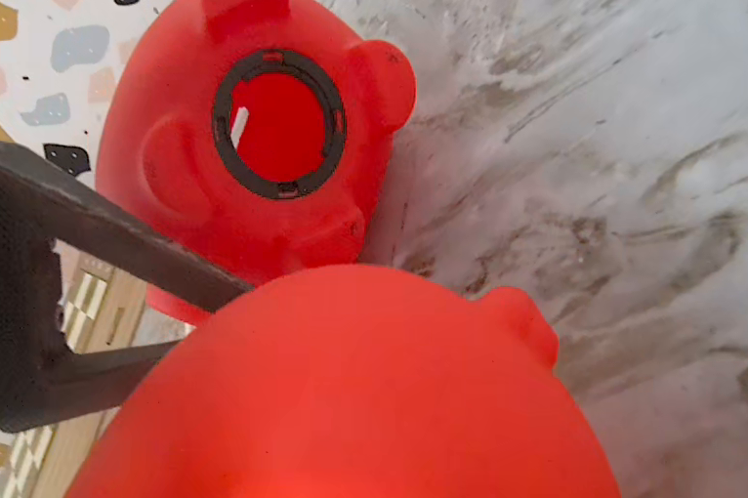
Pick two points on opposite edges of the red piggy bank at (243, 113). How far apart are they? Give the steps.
Physical size ~ 9.0 cm
Edge pixels: (134, 50), (378, 191)
Apparent size = sqrt((378 - 134)**2 + (191 - 50)**2) = 282 px
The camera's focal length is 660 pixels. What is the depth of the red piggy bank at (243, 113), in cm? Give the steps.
Depth = focal length * physical size / apparent size = 660 * 9.0 / 282 = 21.1 cm
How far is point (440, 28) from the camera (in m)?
0.267
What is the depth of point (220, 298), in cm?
15.6
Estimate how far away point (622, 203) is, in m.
0.171
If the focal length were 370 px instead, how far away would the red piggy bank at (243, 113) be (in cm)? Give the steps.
Depth = focal length * physical size / apparent size = 370 * 9.0 / 282 = 11.8 cm
